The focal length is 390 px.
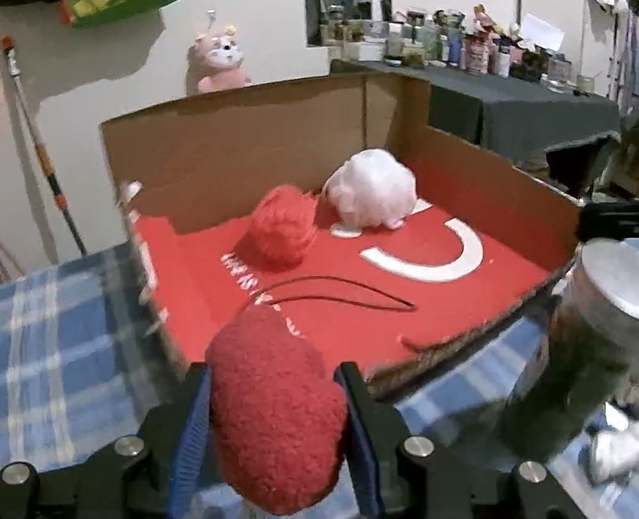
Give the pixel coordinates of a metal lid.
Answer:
[627,281]

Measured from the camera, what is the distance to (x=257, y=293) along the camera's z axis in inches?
12.26

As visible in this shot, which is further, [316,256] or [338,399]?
[316,256]

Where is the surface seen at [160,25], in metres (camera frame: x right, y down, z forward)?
(-0.449, -0.704, 0.944)

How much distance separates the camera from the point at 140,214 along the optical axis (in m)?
0.340

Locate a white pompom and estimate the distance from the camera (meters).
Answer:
[371,196], 0.366 meters

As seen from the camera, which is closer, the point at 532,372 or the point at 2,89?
the point at 532,372

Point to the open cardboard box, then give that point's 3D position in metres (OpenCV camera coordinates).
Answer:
(494, 161), at (0.187, -0.103, 0.378)

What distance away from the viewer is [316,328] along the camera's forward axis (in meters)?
0.279

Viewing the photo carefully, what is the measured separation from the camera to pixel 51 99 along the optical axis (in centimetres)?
87.5

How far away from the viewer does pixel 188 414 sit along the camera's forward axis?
8.7cm

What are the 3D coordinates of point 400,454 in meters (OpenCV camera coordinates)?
(0.019, 0.042, 0.076)

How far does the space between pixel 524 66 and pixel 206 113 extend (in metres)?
1.543

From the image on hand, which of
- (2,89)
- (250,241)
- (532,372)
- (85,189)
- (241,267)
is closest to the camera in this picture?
(532,372)

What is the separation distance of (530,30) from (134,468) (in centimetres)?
203.6

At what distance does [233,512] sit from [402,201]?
30.8cm

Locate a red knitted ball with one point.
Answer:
[284, 227]

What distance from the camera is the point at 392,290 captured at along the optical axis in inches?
12.37

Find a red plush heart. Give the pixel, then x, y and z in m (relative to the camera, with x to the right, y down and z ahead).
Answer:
(274, 421), at (-0.011, 0.040, 0.091)

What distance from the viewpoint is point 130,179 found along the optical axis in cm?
32.2

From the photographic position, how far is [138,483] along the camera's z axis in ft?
0.207

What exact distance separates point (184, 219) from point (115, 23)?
92.7cm
